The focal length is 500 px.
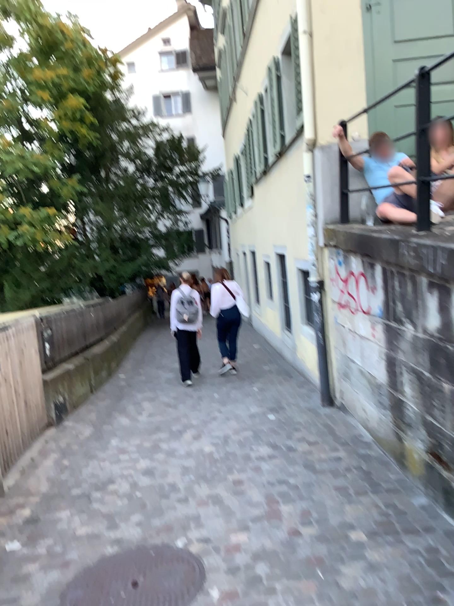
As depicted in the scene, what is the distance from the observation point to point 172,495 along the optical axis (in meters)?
3.57

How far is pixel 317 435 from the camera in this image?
446 centimetres

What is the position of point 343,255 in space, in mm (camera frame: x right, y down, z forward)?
(1047, -364, 4508)

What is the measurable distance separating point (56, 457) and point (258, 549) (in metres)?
2.57

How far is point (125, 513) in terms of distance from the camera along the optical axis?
11.0 ft

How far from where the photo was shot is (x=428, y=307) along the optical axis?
112 inches

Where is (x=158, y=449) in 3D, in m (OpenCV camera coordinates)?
(-0.61, 1.39, 4.56)

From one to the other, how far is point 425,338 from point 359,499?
111 cm

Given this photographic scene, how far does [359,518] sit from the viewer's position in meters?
2.94

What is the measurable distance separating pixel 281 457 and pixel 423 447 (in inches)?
51.3

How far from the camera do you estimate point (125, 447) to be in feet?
15.5

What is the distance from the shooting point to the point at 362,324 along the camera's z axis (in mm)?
4129

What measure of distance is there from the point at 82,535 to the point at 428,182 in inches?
119

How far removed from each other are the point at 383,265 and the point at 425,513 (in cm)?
157

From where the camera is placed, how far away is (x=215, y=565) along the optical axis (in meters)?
2.64

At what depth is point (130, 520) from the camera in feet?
10.7

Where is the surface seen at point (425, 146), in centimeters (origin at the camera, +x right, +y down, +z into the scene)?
(122, -91, 307)
